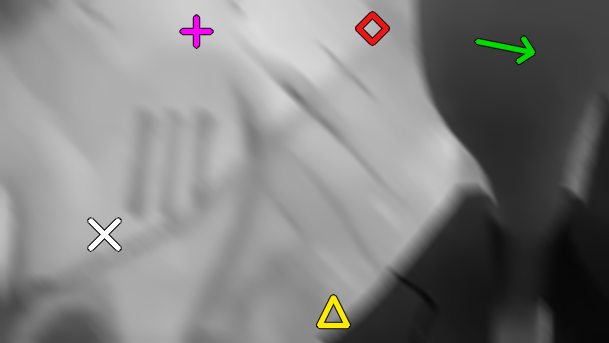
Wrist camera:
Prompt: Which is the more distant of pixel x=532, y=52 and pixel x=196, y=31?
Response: Pixel x=196, y=31.

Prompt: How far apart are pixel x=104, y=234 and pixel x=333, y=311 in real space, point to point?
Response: Roughly 0.096 m in a straight line.

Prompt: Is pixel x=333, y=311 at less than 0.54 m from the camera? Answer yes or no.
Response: Yes.

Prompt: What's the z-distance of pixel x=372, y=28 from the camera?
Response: About 0.284 m from the camera.

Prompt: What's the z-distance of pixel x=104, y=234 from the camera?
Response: About 0.299 m.

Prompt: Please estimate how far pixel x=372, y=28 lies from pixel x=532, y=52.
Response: Around 0.210 m.

